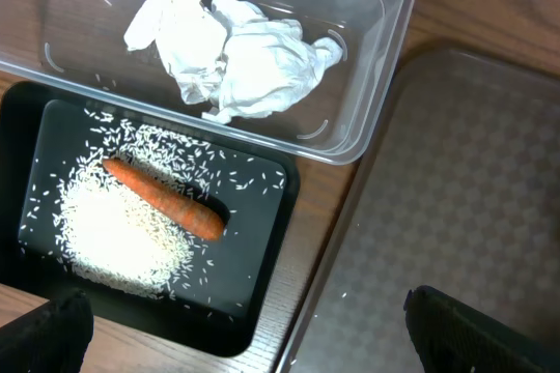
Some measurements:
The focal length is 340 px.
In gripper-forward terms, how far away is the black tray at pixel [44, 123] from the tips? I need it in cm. 25.6
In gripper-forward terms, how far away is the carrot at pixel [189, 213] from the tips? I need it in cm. 18.8
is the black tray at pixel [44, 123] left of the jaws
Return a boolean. True
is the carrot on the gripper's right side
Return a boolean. False
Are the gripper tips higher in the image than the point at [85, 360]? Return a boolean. True
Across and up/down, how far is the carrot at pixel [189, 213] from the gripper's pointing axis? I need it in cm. left 5.1, down 8.2
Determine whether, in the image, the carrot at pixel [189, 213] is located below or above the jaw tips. Above
